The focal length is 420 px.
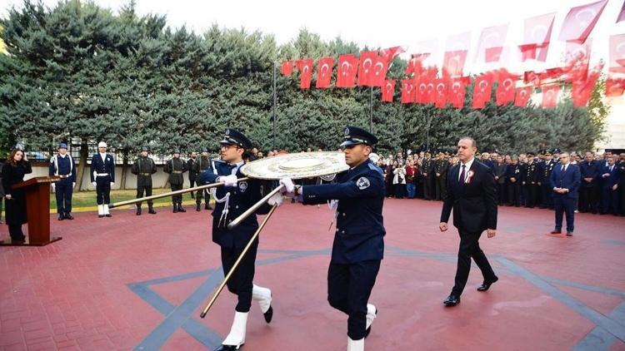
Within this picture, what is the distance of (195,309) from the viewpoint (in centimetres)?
475

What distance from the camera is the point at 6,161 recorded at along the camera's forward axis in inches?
324

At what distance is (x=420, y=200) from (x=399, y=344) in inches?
563

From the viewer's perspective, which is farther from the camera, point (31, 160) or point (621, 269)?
point (31, 160)

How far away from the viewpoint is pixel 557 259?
7207 mm

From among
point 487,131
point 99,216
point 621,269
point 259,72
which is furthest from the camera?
point 487,131

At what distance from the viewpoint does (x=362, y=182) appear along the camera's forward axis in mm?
3219

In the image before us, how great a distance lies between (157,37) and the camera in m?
19.3

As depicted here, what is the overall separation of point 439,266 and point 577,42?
8.47 meters

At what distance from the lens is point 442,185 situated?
17.3 metres

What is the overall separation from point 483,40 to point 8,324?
14.7 meters

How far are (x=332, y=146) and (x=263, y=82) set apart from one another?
16.9 ft

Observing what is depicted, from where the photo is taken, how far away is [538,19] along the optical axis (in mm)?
12375

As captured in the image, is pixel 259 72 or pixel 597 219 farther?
pixel 259 72

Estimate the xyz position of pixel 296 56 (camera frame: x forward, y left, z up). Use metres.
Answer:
(23.52, 0.91, 6.63)

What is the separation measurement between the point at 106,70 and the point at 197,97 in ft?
13.2

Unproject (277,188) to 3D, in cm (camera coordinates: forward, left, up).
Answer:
(319, 26, -10)

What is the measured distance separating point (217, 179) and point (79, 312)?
2456mm

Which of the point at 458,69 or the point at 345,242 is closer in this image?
the point at 345,242

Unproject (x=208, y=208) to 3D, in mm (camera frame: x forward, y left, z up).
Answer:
(13625, 3354, -1064)

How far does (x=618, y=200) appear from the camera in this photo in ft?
42.8

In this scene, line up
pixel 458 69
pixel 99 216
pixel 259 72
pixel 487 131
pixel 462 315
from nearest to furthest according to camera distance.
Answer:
pixel 462 315 → pixel 99 216 → pixel 458 69 → pixel 259 72 → pixel 487 131

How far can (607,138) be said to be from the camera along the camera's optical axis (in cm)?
4906
